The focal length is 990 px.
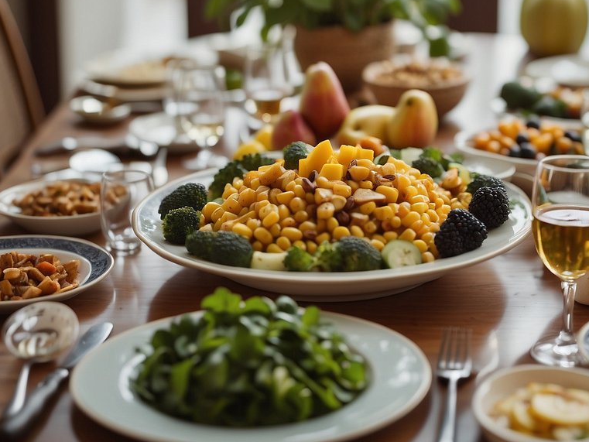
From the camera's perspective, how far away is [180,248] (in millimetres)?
1364

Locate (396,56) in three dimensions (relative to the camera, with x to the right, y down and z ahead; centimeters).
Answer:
(29, -47, 279)

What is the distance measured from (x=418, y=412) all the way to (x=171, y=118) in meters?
1.36

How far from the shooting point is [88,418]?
1.06 metres

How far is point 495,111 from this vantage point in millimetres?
2203

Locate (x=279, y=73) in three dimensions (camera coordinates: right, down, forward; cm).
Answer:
(-3, -32, 215)

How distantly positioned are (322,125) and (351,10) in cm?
55

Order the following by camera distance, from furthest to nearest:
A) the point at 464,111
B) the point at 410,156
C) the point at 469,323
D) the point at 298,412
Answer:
the point at 464,111 → the point at 410,156 → the point at 469,323 → the point at 298,412

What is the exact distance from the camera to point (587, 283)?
1280 mm

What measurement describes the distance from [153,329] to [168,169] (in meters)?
0.85

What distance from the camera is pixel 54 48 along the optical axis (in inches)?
181

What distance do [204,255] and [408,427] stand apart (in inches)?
15.6

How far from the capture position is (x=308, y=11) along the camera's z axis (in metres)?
2.43

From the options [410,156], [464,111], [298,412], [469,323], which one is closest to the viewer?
[298,412]

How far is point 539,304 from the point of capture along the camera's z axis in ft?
4.32

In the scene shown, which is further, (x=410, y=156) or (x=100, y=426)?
(x=410, y=156)

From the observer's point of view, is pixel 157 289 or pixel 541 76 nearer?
pixel 157 289

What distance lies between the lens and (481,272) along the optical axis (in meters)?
1.43

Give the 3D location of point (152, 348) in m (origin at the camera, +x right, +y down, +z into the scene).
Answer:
(-0.16, 0.14, 1.11)

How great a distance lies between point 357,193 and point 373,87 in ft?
3.18

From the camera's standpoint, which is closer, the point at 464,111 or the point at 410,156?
the point at 410,156

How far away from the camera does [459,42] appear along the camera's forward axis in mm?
2981

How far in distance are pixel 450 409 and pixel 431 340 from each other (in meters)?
0.19
